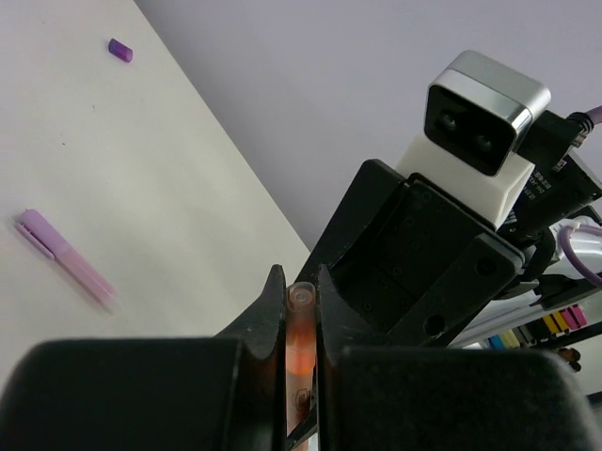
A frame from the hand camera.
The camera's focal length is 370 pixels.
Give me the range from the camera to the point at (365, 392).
It's 3.9 centimeters away.
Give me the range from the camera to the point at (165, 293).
It's 41.1 centimeters away.
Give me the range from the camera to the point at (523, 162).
It's 16.0 centimeters away.
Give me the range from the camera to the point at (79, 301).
It's 32.8 centimeters away.
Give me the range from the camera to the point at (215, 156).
It's 65.7 centimeters away.
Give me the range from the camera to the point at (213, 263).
It's 50.5 centimeters away.
